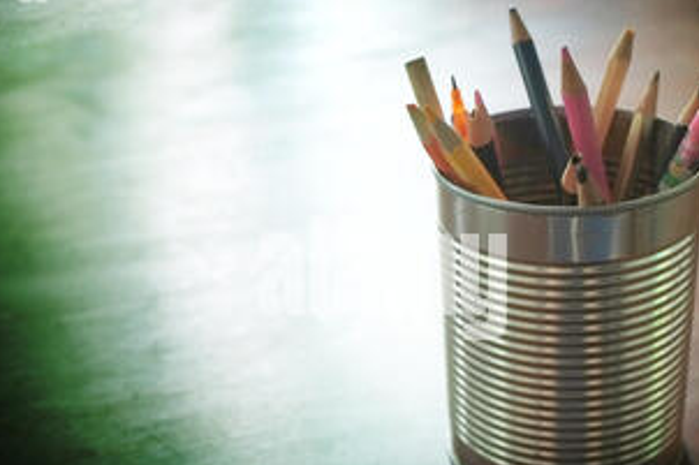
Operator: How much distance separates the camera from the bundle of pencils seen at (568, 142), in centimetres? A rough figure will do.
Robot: The camera is 58cm from the bundle of pencils seen at (568, 142).
